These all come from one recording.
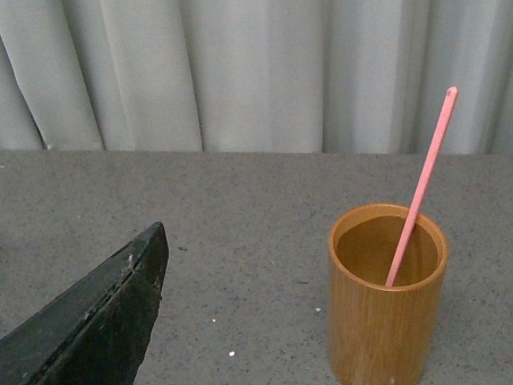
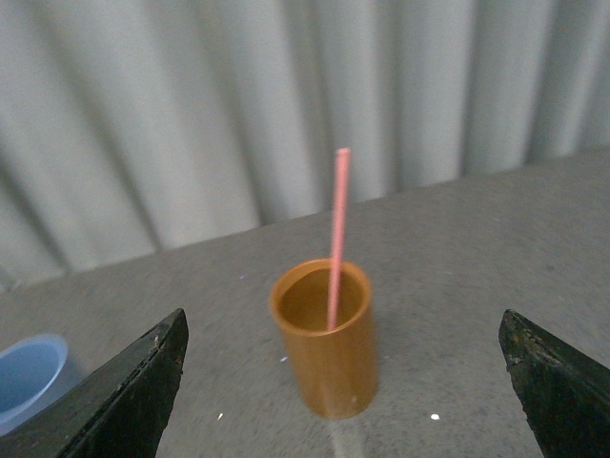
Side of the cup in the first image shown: right.
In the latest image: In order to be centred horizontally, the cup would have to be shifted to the right.
